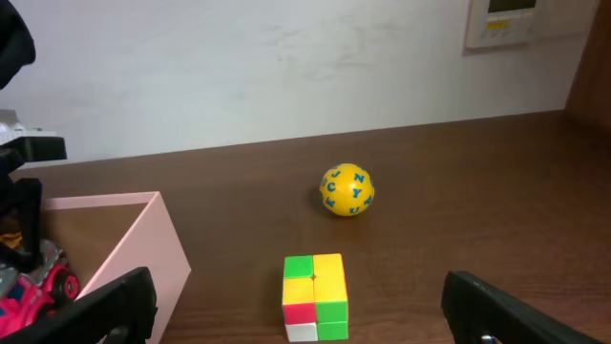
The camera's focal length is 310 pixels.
When a scanner sweeps this picture from top to bottom, does it reach the colour cube @ (315, 295) later than the ball?

yes

To place a caption next to the ball outside the gap between the ball and the gripper, should it sit to the right or left of the ball?

right

